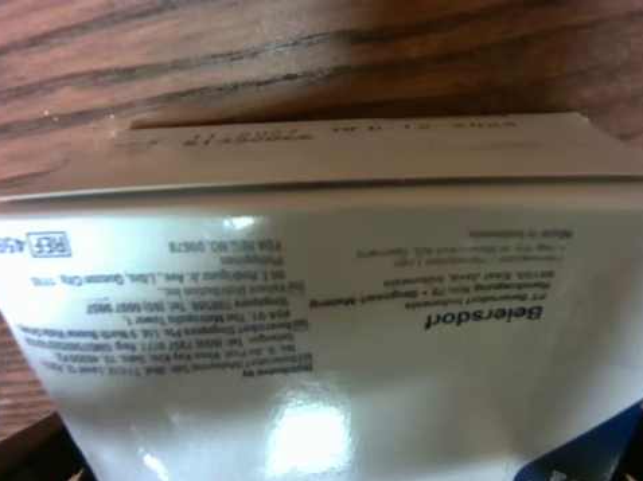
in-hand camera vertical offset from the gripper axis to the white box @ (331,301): Up by 1.7 inches
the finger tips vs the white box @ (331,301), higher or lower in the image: Lower
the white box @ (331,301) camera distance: 1.9 inches
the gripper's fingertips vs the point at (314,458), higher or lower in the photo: Higher
